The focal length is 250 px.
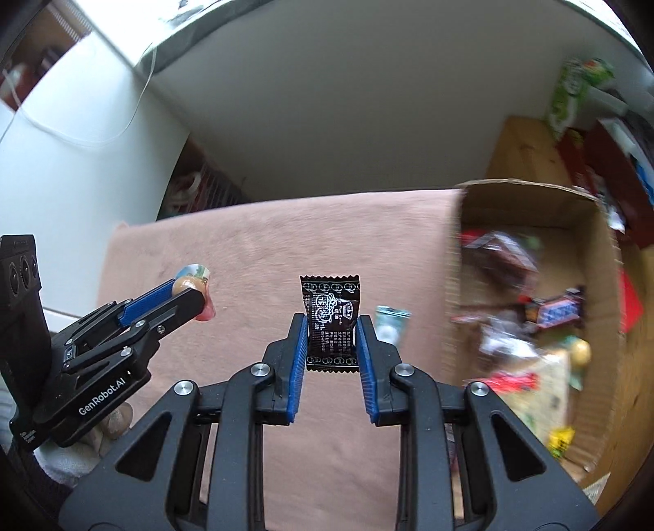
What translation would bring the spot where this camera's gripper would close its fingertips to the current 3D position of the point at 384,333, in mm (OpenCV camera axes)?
(47, 29, 79)

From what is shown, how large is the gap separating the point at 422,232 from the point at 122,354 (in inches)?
9.81

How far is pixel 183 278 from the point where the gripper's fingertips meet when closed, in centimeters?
11.0

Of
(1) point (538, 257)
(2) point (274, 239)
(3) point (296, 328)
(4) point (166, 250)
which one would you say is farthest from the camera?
(4) point (166, 250)

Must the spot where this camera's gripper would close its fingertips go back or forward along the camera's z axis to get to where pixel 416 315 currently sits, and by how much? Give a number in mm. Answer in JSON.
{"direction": "forward", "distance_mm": 80}

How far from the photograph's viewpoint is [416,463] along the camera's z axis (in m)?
0.04

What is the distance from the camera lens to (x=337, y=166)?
0.85 m

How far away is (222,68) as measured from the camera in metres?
0.45

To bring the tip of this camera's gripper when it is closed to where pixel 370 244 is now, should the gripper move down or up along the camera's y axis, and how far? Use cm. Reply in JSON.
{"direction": "up", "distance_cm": 5.0}

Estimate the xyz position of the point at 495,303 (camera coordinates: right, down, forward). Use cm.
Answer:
(14.7, 4.0, 18.5)

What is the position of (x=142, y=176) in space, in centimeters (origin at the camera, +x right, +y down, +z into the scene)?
(-49.2, -21.7, 50.7)

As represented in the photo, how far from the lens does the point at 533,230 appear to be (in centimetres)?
19.2

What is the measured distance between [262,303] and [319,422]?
13.4cm

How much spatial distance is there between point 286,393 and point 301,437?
0.603ft

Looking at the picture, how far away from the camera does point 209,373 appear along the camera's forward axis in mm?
246

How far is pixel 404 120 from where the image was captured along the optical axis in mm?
618

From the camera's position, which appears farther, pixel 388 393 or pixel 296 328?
pixel 296 328

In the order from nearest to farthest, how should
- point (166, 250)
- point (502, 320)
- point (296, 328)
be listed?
point (296, 328)
point (502, 320)
point (166, 250)

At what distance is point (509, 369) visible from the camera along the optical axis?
12.4cm

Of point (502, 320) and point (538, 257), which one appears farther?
point (538, 257)

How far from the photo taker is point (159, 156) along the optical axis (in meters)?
0.56

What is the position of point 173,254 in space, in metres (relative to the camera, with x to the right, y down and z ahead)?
(-0.224, -0.005, 0.315)

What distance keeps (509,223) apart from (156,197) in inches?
29.93

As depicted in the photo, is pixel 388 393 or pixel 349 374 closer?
pixel 388 393

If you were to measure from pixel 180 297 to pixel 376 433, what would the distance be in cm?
19.6

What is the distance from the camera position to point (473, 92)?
1.546 ft

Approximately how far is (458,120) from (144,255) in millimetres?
822
